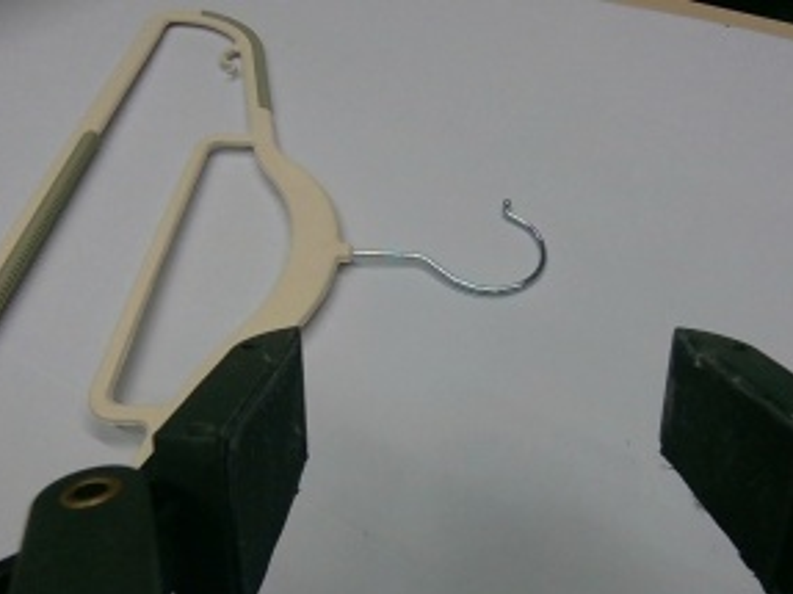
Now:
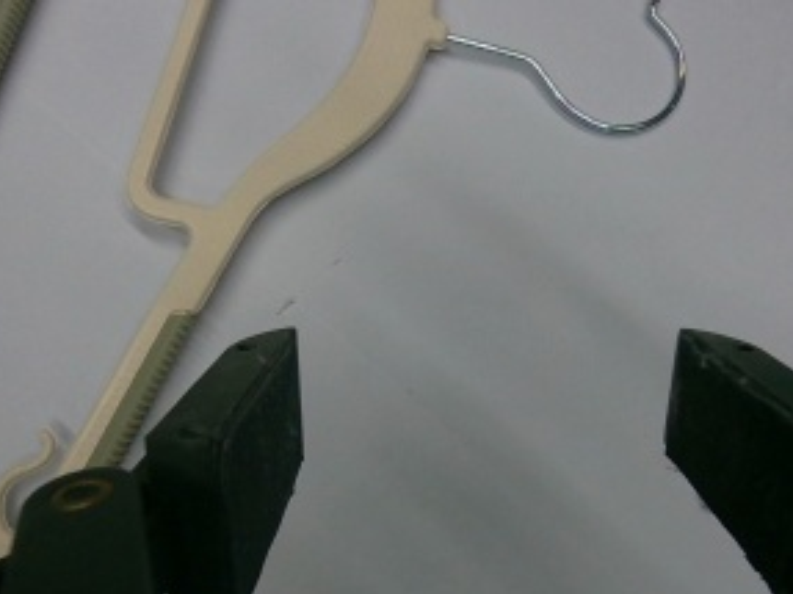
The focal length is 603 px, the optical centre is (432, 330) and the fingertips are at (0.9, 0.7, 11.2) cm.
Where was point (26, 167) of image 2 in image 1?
out of view
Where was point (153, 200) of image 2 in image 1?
[113, 407]
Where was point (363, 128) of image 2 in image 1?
[292, 324]
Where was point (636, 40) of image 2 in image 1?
[500, 232]
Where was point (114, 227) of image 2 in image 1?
[74, 441]
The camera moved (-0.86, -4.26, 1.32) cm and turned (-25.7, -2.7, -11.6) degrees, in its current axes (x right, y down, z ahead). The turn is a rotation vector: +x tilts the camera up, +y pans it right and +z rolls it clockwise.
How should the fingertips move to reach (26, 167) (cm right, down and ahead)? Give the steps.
Same point in image 1: out of view, so can't triangulate
Depth: about 16.9 cm
Right of the camera = (x - centre x) * depth / focal length = (26 - 432) * 16.9 / 603 = -11.4 cm
Down from the camera = (y - centre y) * depth / focal length = (167 - 330) * 16.9 / 603 = -4.6 cm
Offset = (right, down, depth) - fingertips = (-11.4, -4.6, 16.9) - (0.9, 0.7, 11.2) = (-12.3, -5.3, 5.7) cm
Between the fingers? no
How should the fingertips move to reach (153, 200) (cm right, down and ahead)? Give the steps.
Same point in image 1: (113, 407)
Lens distortion: small
With the camera's turn undone = (113, 407) rotated by (25.7, 2.7, 11.6) degrees = (147, 64)
Disparity in y = 64 - 200 = -136 px
Pixels from centre = 64 - 330 = -266 px
Depth = (focal length * move down - pixels from centre * move ahead) / disparity = (603 * (-4.26) - (-266) * 1.32) / (-136) = (-2568.78 - (-351.12)) / (-136) = -2217.66 / (-136) = 16.3 cm
Right of the camera = (x - centre x) * depth / focal length = (153 - 432) * 16.3 / 603 = -7.5 cm
Down from the camera = (y - centre y) * depth / focal length = (200 - 330) * 16.3 / 603 = -3.5 cm
Offset = (right, down, depth) - fingertips = (-7.5, -3.5, 16.3) - (0.9, 0.7, 11.2) = (-8.4, -4.2, 5.1) cm
Between the fingers? no
